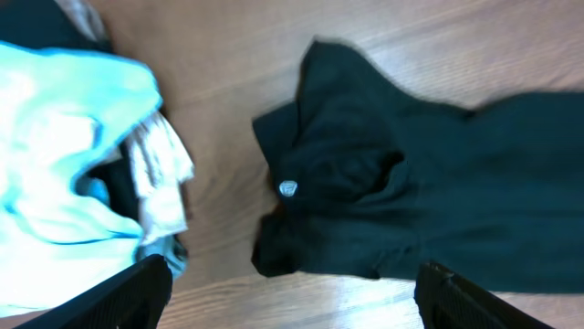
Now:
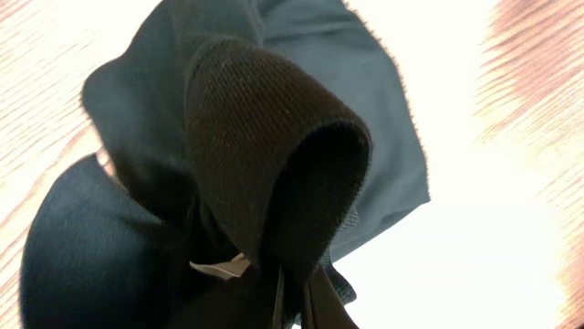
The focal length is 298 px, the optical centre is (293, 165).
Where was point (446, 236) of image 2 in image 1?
out of view
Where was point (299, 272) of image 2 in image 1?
on the gripper
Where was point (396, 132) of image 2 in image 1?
out of view
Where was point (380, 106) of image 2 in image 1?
out of view
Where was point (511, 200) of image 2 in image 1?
out of view
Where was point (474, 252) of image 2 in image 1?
out of view
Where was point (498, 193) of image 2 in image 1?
out of view
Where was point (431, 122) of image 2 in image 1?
out of view
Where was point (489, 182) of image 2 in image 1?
out of view
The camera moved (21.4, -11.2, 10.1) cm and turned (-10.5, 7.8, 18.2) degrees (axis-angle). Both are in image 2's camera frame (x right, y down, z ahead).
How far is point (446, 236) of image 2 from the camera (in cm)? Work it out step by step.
Match in image 1: out of view, so can't triangulate
Depth ~ 29.7 cm
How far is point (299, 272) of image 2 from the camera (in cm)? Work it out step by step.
Match in image 1: it moves with the camera, so can't triangulate
Depth ~ 8.5 cm
